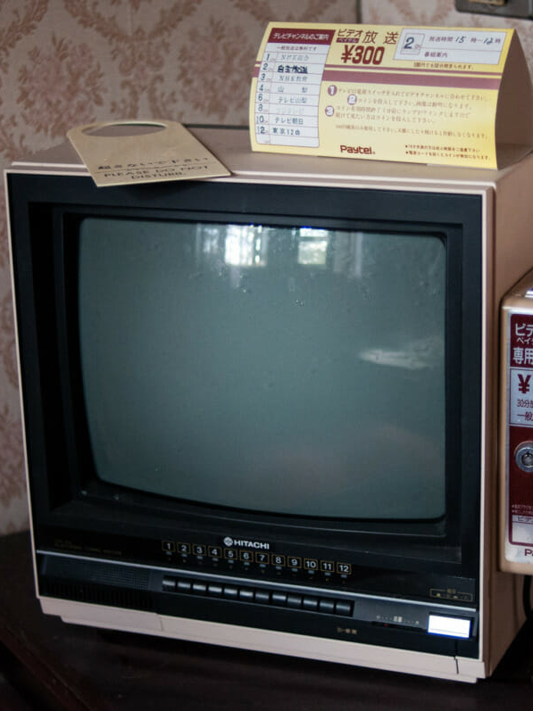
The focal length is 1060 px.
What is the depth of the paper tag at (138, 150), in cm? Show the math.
Endpoints: (67, 133), (230, 175)
Physical size ≈ 17.7 cm
Apparent size = √((230 - 67)² + (175 - 133)²) = 168 px
Distance from the camera = focal length × physical size / apparent size = 1060 × 17.7 / 168 = 111.7 cm
